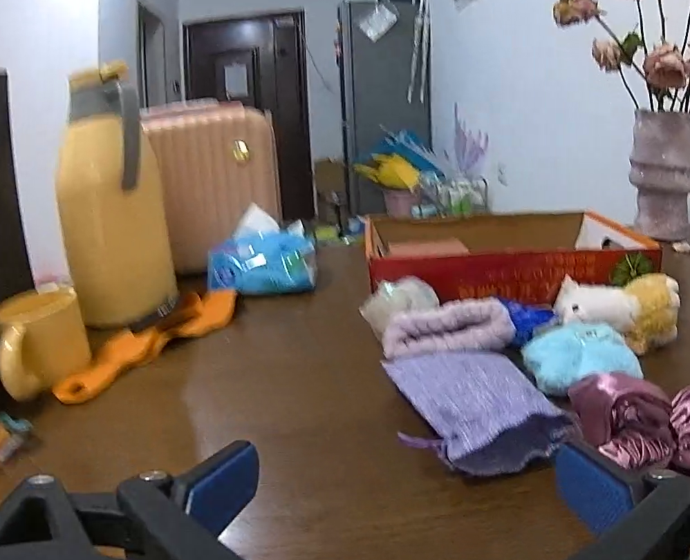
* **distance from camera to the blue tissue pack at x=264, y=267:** 637mm
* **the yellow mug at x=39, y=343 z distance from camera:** 424mm
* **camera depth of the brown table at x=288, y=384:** 423mm
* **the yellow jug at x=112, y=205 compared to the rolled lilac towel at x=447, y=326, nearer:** The rolled lilac towel
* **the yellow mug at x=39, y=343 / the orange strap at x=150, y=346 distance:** 119mm
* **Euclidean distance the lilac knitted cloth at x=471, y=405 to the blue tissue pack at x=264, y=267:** 389mm
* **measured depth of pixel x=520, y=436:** 280mm
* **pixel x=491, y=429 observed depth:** 277mm
